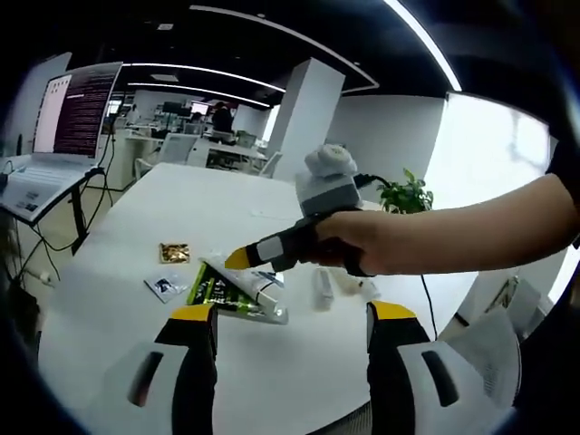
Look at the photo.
Looking at this photo, what's the depth of the spot at pixel (211, 74)?
Answer:
about 4.12 metres
Based on this photo, what's the distance between the spot at pixel (211, 74) and the spot at pixel (401, 157)?
Answer:
about 5.49 metres
Please give distance of the spot at pixel (178, 318) from the spot at pixel (383, 323).
Answer:
about 0.10 metres
Give the range difference of the spot at pixel (212, 73) relative to the spot at pixel (246, 236).
Answer:
about 3.57 metres
Please give distance of the spot at pixel (212, 73) from the spot at pixel (346, 128).
Answer:
about 4.19 metres
Range to the spot at pixel (401, 157)?
Answer:
about 2.53 metres
What's the camera's distance to the spot at pixel (178, 318)?
Answer:
about 0.07 metres
Need depth of the spot at pixel (383, 323) from the camera.
Answer:
about 0.08 metres
